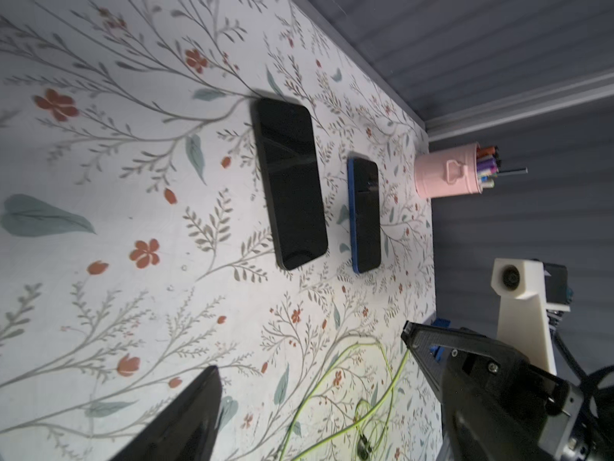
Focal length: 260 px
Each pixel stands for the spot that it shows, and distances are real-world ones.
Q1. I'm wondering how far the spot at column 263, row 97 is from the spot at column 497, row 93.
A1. That's roughly 54.6 cm.

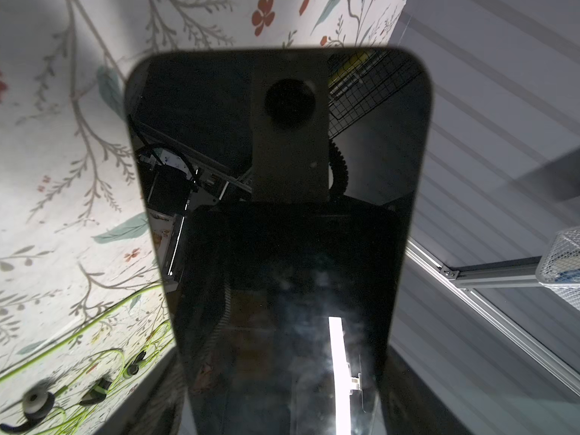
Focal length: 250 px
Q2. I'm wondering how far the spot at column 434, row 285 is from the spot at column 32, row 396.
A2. That's roughly 85.5 cm.

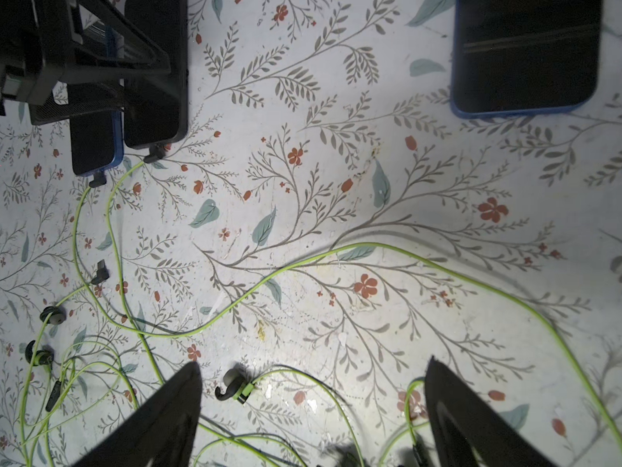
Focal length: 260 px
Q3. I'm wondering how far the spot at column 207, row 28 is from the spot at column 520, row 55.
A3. That's roughly 24.7 cm.

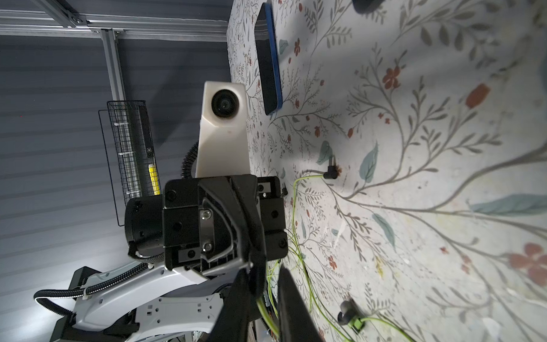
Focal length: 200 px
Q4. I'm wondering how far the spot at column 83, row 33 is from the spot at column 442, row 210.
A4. That's roughly 90.7 cm.

